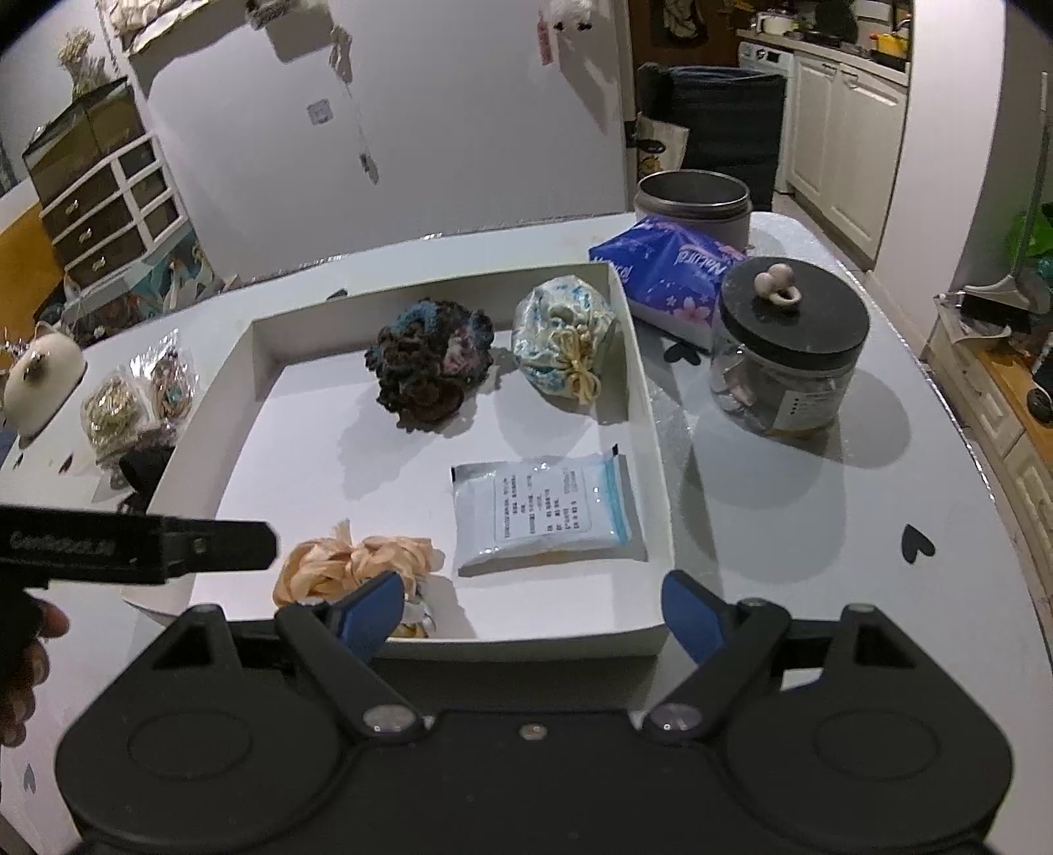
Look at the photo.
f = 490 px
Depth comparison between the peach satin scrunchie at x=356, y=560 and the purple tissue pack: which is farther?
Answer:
the purple tissue pack
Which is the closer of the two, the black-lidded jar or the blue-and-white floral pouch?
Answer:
the black-lidded jar
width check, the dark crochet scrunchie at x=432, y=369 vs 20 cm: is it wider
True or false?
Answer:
false
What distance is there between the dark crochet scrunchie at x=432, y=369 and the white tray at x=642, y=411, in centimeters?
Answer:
13.6 cm
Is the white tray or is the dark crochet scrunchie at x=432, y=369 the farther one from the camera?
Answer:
the dark crochet scrunchie
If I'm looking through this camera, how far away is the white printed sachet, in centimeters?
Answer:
26.6 cm
